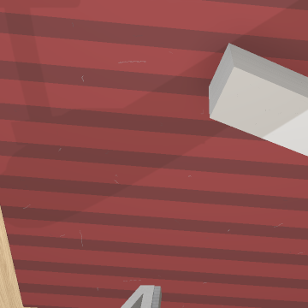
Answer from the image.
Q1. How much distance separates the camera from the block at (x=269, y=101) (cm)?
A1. 34.4 centimetres

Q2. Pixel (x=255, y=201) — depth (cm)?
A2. 50.3 centimetres

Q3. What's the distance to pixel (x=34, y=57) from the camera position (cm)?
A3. 43.7 centimetres

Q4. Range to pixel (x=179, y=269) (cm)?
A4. 58.3 centimetres

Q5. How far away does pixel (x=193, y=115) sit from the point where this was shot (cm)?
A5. 45.0 centimetres

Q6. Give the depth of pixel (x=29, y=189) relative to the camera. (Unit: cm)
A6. 53.3 centimetres

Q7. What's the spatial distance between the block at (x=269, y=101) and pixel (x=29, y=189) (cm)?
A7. 34.5 centimetres

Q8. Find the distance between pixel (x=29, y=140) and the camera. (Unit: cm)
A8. 49.4 centimetres

